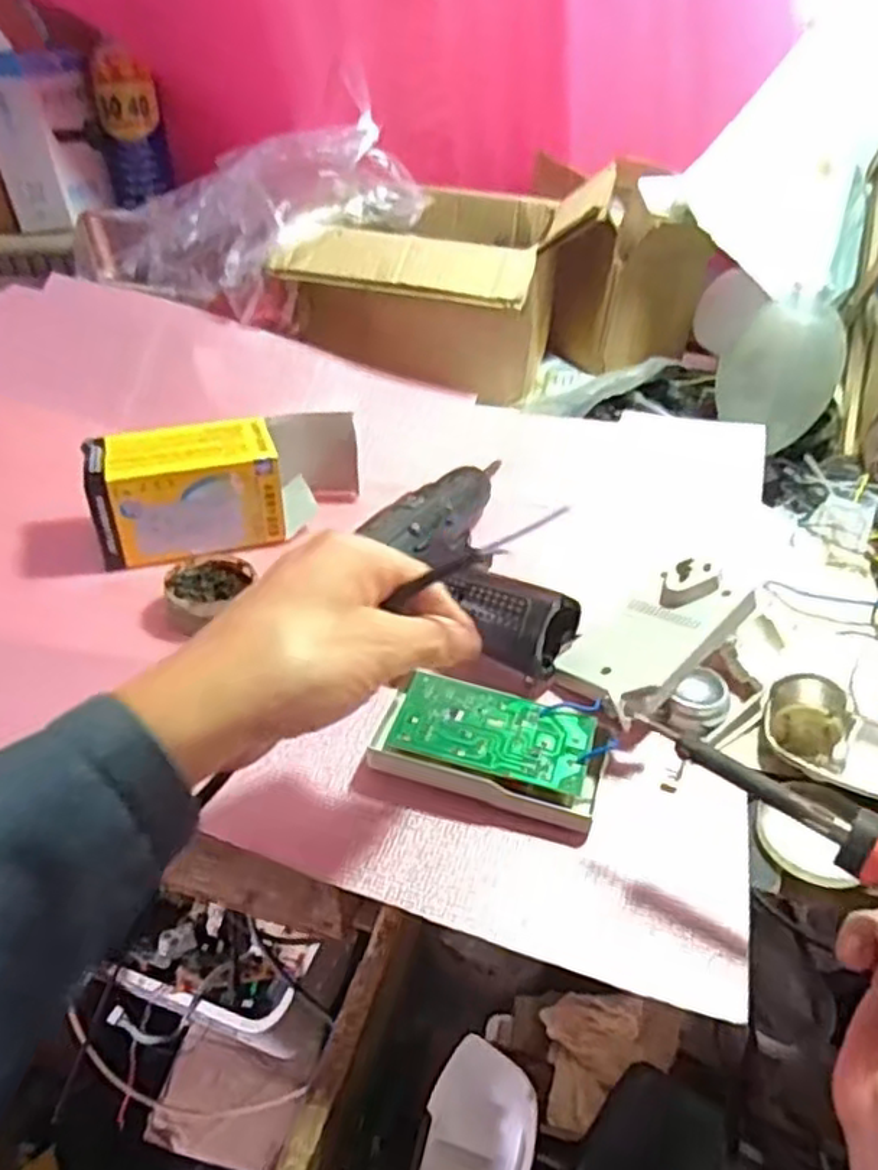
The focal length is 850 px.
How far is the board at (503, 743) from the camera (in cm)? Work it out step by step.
Edges: (396, 712), (588, 764)
Actual size ≈ 10.1 cm
Size in the image = √((588 - 396)² + (764 - 712)²) = 199 px
Distance = focal length · actual size / size in the image = 850 · 10.1 / 199 = 43.1 cm
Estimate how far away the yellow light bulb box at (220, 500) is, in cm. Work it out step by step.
Edges: (88, 507), (357, 468)
Actual size ≈ 18.6 cm
Size in the image = √((357 - 88)² + (507 - 468)²) = 272 px
Distance = focal length · actual size / size in the image = 850 · 18.6 / 272 = 58.1 cm
